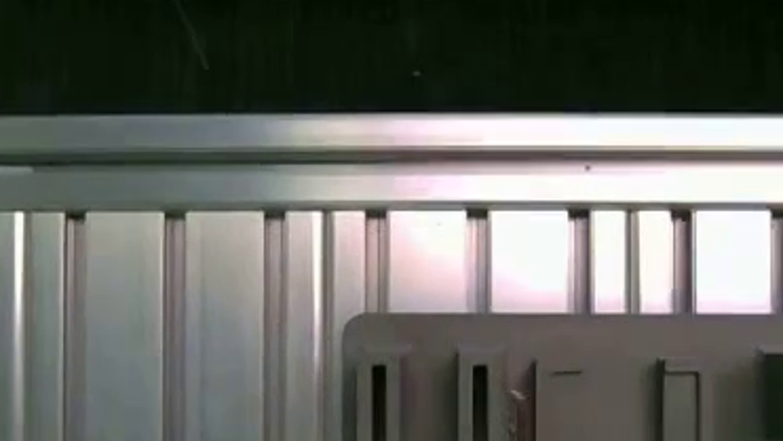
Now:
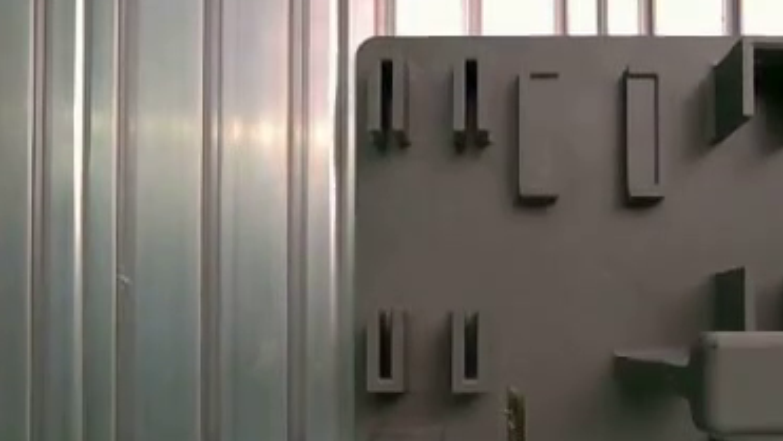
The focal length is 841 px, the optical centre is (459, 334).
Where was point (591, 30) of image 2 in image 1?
[620, 301]
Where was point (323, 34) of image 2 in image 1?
[305, 304]
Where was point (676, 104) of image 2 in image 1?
[720, 395]
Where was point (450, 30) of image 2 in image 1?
[453, 304]
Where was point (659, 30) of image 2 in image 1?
[699, 300]
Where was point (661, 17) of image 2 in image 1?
[701, 287]
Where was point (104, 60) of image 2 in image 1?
[47, 331]
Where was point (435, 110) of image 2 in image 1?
[436, 401]
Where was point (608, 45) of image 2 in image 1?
[641, 325]
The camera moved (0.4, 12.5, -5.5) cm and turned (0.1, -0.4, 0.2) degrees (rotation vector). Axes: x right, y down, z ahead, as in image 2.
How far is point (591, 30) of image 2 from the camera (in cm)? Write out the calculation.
Match in image 1: (620, 301)
Lens distortion: small
Without the rotation = (620, 301) rotated by (-0.1, 0.4, -0.2) degrees = (626, 302)
Parallax in y = 302 − 30 = 272 px
Pixels from centre = 302 − 334 = -32 px
Depth = (focal length × move down − pixels from centre × move ahead) ÷ parallax = (841 × 12.5 − (-32) × (-5.5)) ÷ 272 = (10512.5 − 176) ÷ 272 = 10336.5 ÷ 272 = 38.0 cm
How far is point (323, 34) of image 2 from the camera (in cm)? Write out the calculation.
Match in image 1: (305, 304)
Lens distortion: small
Without the rotation = (305, 304) rotated by (-0.1, 0.4, -0.2) degrees = (311, 306)
Parallax in y = 306 − 34 = 272 px
Pixels from centre = 306 − 334 = -28 px
Depth = (focal length × move down − pixels from centre × move ahead) ÷ parallax = (841 × 12.5 − (-28) × (-5.5)) ÷ 272 = (10512.5 − 154) ÷ 272 = 10358.5 ÷ 272 = 38.1 cm
